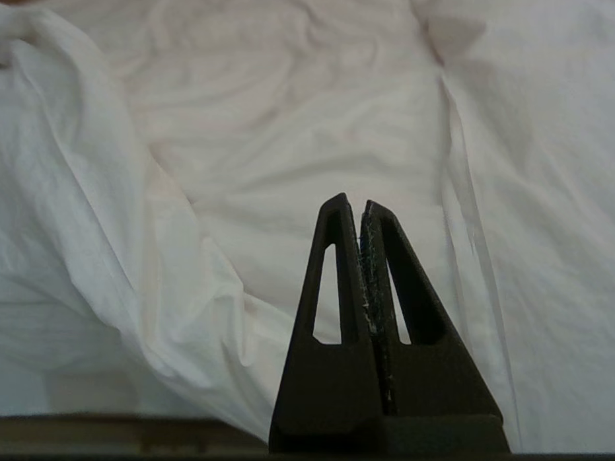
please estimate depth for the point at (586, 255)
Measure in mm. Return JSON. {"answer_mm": 366}
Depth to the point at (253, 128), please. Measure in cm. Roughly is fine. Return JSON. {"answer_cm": 57}
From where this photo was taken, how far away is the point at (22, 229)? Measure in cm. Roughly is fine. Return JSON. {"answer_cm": 46}
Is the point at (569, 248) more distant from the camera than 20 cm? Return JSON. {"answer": true}
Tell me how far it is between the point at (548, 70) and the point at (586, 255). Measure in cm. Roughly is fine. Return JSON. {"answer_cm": 23}
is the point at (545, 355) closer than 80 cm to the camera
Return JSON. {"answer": true}
